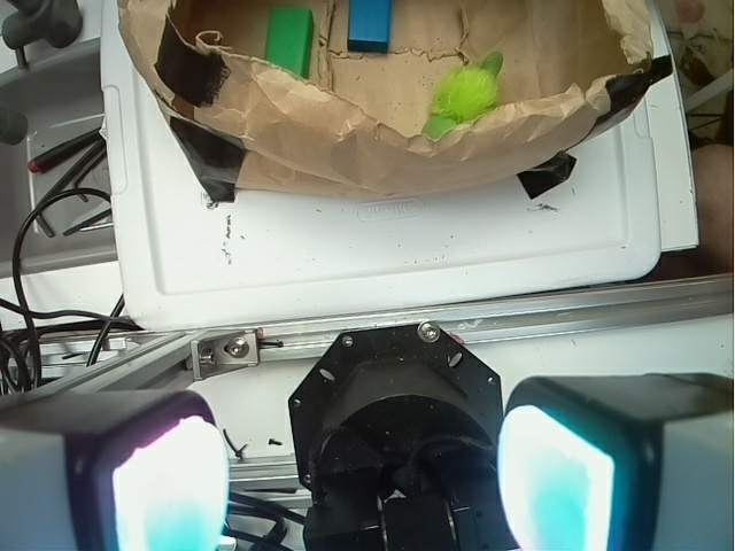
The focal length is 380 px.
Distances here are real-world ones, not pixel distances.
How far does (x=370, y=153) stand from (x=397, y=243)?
132 mm

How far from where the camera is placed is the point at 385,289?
0.29 m

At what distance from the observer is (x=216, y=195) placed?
0.29 meters

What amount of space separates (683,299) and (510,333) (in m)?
0.14

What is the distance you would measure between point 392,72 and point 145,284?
25.2 centimetres

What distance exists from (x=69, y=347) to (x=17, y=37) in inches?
10.78

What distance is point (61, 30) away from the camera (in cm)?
29.6

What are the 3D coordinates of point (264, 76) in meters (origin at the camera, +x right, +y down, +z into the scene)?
(-0.034, -0.081, 0.148)

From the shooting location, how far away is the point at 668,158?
0.28 meters

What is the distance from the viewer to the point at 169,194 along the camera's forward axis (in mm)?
296

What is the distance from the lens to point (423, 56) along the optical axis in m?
0.28

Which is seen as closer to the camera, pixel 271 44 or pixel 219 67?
pixel 219 67

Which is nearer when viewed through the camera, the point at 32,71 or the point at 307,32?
the point at 307,32

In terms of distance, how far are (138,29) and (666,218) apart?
0.37m

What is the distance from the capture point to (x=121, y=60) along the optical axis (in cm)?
28.9

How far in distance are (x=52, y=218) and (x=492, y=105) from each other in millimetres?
393

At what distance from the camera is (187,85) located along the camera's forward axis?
158mm

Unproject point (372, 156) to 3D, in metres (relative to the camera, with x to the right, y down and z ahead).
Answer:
(0.010, -0.054, 0.166)

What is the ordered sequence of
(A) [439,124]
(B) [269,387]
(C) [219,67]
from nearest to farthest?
(C) [219,67] → (A) [439,124] → (B) [269,387]

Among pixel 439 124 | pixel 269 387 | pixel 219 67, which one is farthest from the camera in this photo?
pixel 269 387

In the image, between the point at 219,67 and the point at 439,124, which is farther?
the point at 439,124

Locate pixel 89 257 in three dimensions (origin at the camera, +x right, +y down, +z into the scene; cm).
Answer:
(-23.8, -2.1, 33.6)

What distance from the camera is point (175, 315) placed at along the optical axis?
29.8cm
